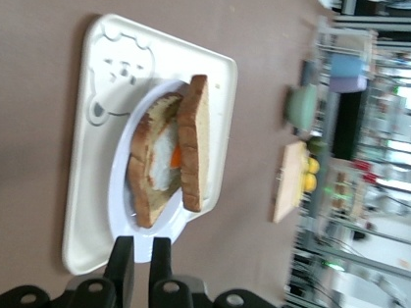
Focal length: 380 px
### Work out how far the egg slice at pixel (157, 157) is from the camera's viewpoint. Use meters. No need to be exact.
Approximately 0.41 m.

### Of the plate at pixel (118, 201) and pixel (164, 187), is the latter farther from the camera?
Yep.

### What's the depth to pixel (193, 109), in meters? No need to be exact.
I'd estimate 0.42 m.

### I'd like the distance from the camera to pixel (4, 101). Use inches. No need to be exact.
It's about 11 in away.

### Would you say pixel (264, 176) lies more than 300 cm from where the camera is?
Nope.

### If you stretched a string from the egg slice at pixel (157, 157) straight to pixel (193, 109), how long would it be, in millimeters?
Roughly 66 mm.

